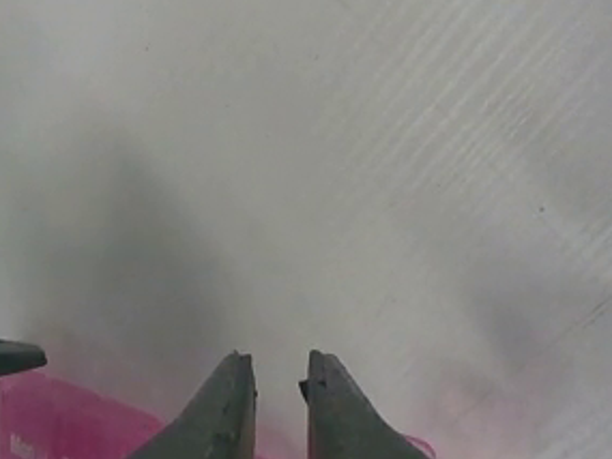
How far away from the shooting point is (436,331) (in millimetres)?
219

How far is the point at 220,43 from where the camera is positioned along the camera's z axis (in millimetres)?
258

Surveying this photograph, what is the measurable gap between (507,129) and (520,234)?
0.026 m

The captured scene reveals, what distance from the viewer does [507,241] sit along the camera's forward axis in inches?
8.16

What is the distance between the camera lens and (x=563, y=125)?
19.9 cm

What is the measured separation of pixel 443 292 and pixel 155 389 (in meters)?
0.112

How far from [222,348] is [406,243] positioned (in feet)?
0.239

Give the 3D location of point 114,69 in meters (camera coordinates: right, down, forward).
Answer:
(-0.064, -0.054, 0.284)

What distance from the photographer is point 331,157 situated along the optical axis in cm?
23.6

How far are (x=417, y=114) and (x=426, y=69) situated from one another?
0.038 feet

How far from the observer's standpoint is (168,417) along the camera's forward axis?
0.902 feet

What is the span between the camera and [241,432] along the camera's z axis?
0.106 metres

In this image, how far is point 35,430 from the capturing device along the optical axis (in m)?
0.280

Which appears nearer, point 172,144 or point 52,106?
point 172,144

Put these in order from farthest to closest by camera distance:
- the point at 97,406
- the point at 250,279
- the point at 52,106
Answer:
the point at 52,106
the point at 97,406
the point at 250,279

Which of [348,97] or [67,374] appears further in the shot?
[67,374]

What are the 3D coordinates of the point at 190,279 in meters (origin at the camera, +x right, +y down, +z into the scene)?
(-0.037, 0.016, 0.267)

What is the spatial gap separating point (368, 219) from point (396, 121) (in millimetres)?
27

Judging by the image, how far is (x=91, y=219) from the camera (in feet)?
0.962

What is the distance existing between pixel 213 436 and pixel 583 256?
125mm

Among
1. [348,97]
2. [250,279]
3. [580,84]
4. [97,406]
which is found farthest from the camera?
[97,406]

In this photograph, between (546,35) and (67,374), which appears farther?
(67,374)

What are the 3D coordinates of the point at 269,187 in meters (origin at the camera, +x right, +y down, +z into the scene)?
(-0.011, -0.012, 0.248)
